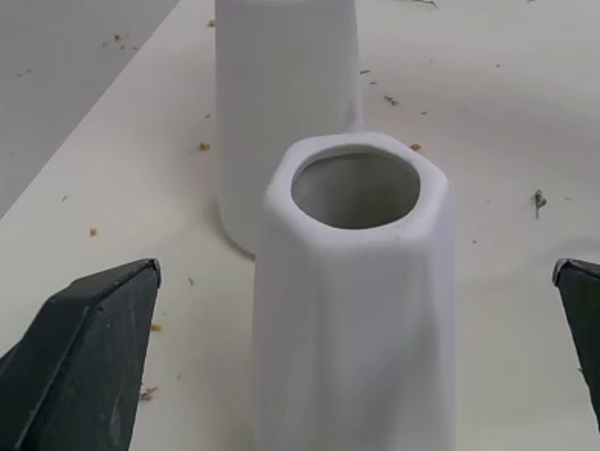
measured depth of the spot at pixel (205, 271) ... 31.0 cm
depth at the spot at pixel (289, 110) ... 26.1 cm
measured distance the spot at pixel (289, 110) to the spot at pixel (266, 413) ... 13.2 cm
